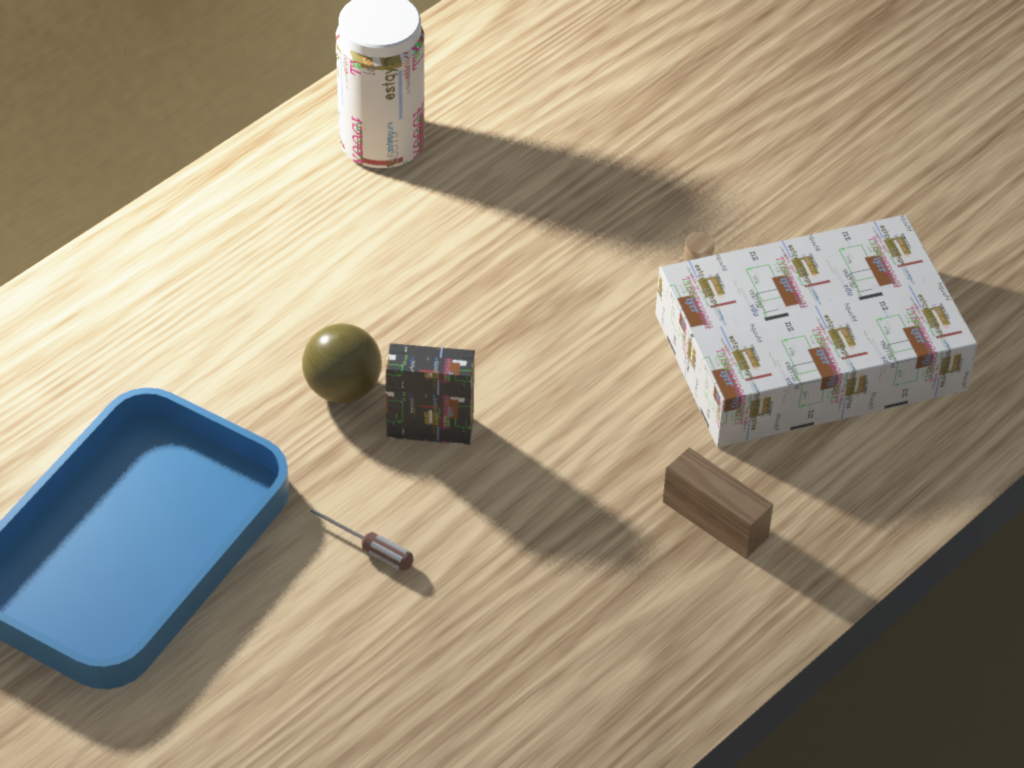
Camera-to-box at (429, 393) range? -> About 2.31 meters.
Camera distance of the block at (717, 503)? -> It's roughly 2.27 meters from the lens.
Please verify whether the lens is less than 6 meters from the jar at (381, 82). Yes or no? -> yes
